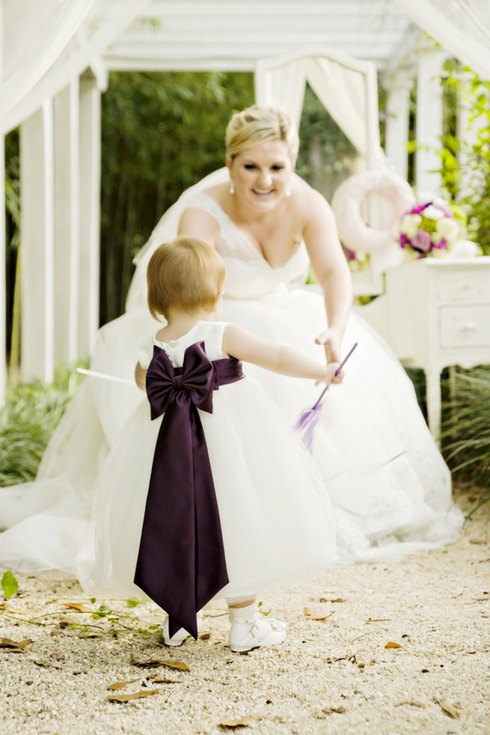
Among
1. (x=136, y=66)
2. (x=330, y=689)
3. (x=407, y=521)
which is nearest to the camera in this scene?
(x=330, y=689)

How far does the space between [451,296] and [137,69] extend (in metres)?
4.66

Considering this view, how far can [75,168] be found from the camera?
21.9 ft

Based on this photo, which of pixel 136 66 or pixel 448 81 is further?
pixel 136 66

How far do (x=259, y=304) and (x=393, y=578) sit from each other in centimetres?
124

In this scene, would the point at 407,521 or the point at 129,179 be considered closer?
the point at 407,521

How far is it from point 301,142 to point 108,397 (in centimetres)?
330

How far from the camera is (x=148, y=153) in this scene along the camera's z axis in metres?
10.0

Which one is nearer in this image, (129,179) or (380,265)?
(380,265)

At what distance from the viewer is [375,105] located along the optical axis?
16.5 feet

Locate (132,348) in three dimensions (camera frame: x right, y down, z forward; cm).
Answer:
(-47, -8, 315)

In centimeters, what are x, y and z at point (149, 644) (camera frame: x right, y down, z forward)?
(-25, 73, 199)

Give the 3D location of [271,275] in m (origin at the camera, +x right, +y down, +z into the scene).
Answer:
(0.11, -0.39, 3.18)

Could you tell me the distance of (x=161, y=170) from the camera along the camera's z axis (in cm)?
1021

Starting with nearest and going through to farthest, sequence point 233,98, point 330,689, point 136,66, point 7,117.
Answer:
point 330,689 → point 7,117 → point 136,66 → point 233,98

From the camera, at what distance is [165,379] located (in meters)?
1.92

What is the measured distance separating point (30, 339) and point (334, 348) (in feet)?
13.1

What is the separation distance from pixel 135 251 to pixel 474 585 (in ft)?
28.5

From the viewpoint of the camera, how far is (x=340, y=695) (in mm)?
1635

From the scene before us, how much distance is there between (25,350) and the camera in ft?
19.0

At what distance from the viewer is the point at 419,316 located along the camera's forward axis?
12.9ft

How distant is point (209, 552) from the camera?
6.00 ft

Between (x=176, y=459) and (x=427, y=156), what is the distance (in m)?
5.10
